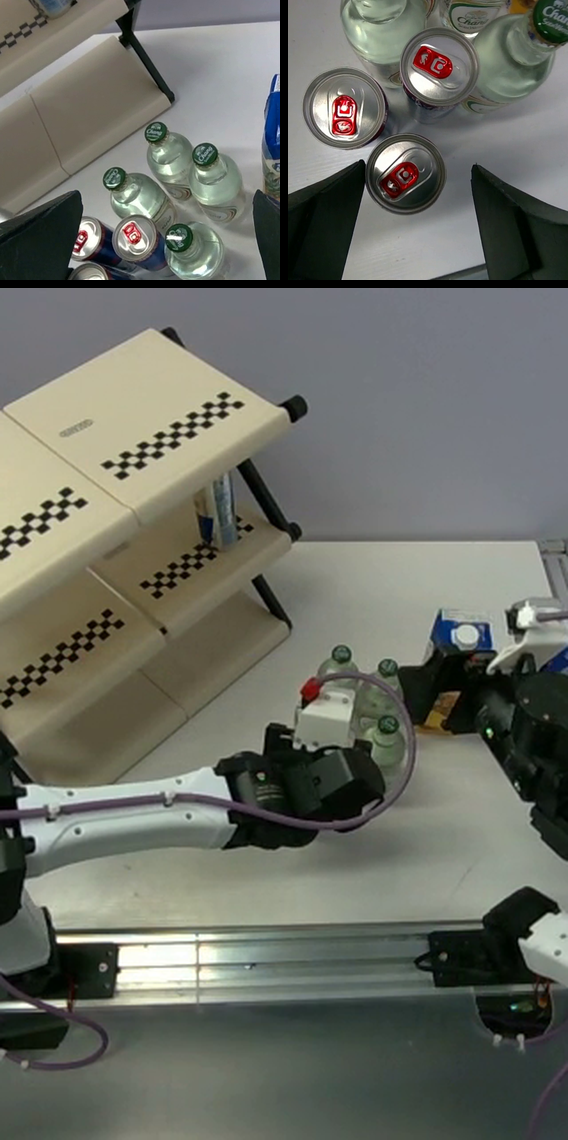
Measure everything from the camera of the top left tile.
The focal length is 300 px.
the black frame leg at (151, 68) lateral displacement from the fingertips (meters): left: 0.043
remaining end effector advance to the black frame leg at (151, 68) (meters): 0.395
